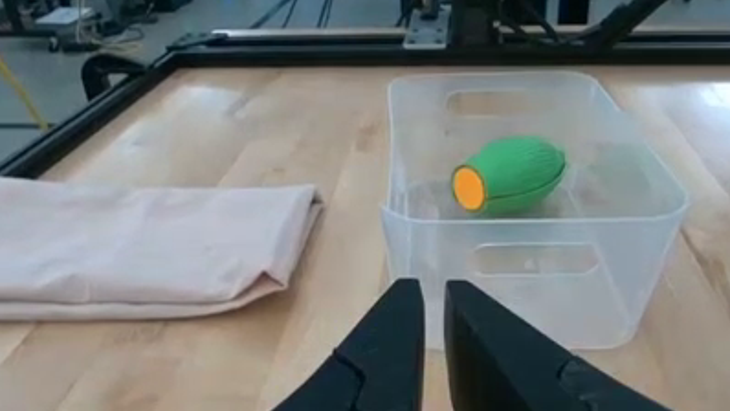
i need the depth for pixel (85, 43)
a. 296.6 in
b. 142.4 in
b
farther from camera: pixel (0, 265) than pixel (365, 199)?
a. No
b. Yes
a
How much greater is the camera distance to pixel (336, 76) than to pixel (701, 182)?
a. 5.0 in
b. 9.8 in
b
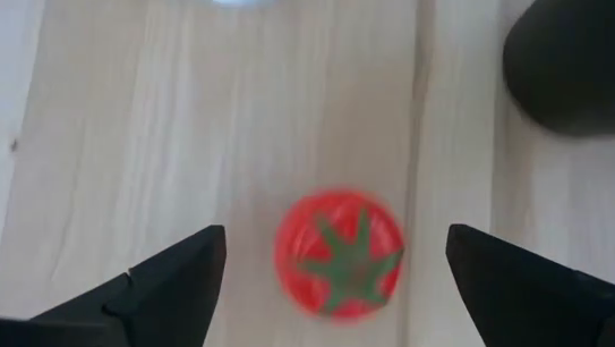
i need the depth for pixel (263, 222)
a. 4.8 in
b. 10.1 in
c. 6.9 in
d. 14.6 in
c
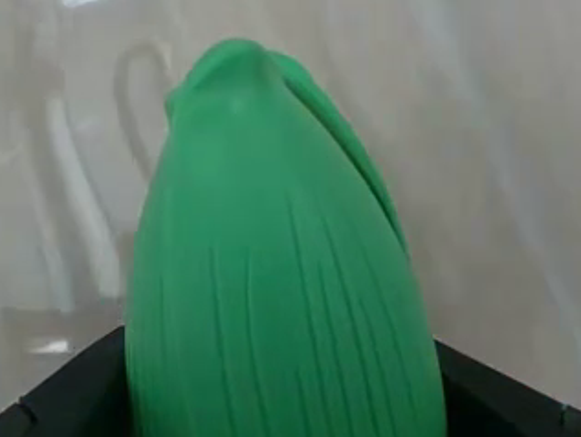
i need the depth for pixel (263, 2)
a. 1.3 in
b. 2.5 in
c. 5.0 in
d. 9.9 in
c
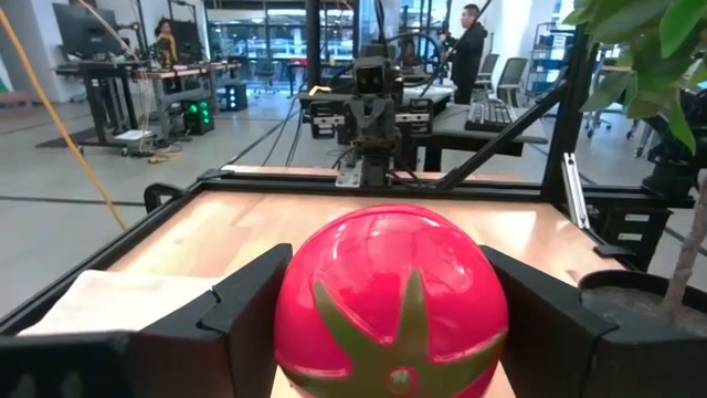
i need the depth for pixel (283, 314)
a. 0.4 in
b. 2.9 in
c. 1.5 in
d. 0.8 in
b
